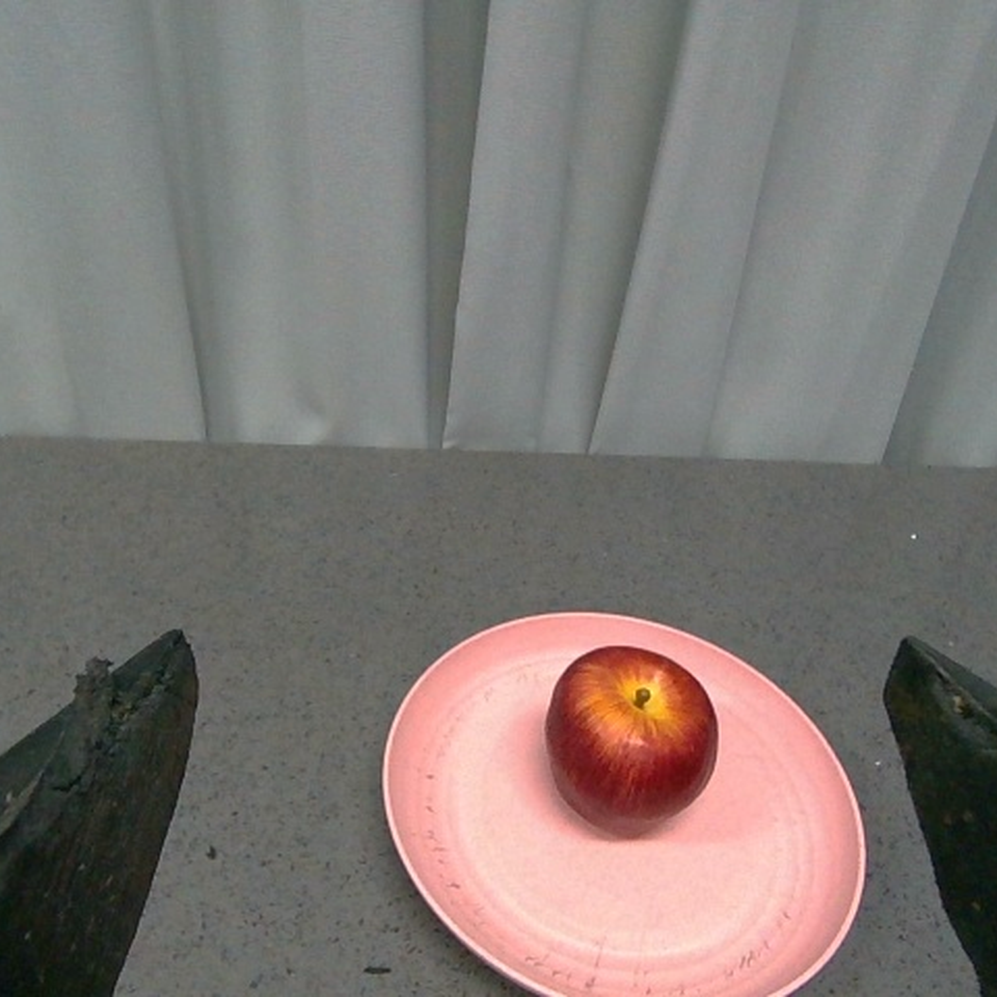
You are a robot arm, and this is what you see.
**Find: distance between gripper tips and the plate located at (734, 902). In cm, please. Return JSON.**
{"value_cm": 32.7}

**Quick one: is the apple located at (632, 721) leftward of the tool tip? Return JSON.**
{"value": false}

**From the gripper's perspective, how far above or below its aim is the apple located at (632, 721), in cm? Return JSON. Count up as positive.**
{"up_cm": -19.5}

